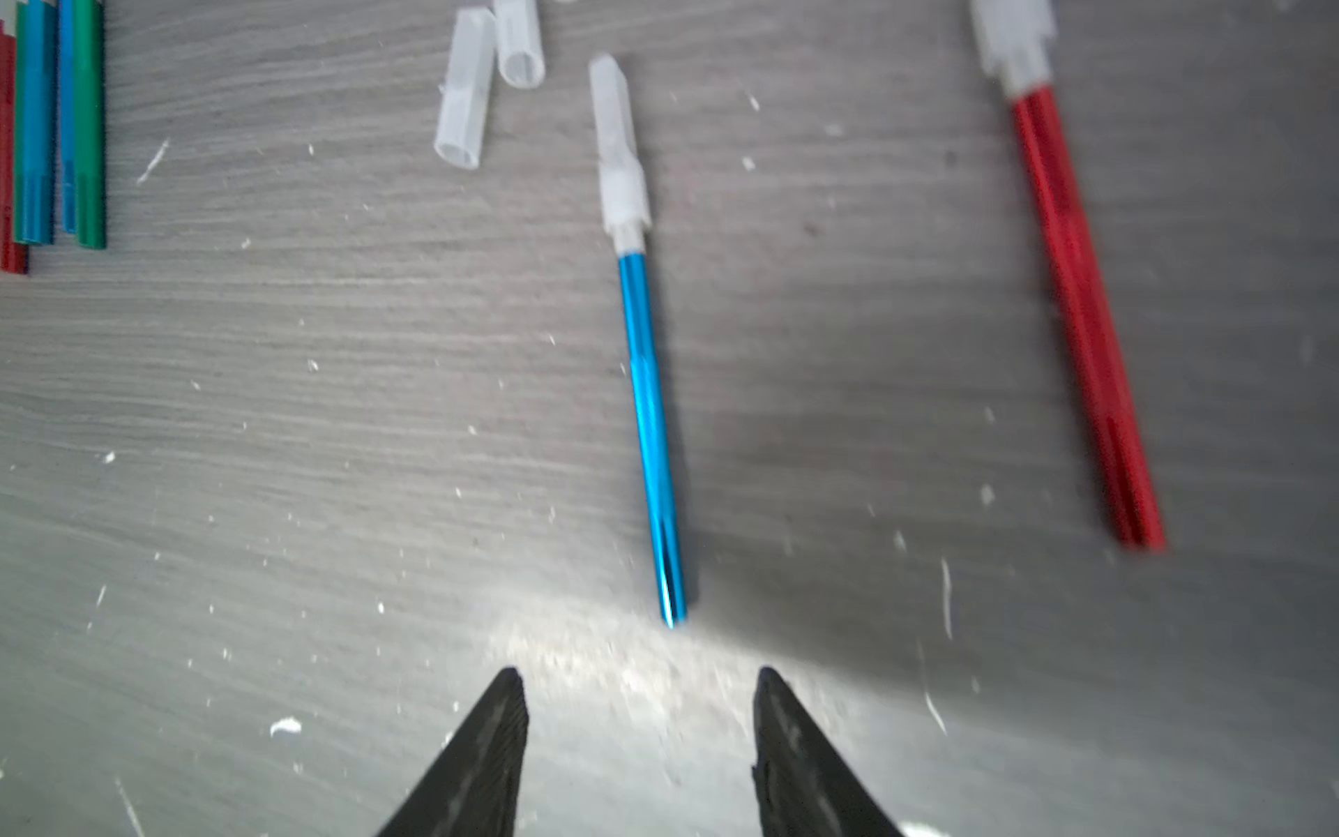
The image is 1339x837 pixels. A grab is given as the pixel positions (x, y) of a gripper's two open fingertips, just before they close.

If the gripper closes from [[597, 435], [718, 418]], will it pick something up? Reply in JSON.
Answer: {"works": true}

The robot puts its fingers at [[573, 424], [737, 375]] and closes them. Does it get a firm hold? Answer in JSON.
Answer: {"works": true}

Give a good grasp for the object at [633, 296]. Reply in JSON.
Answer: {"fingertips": [[596, 352], [697, 330]]}

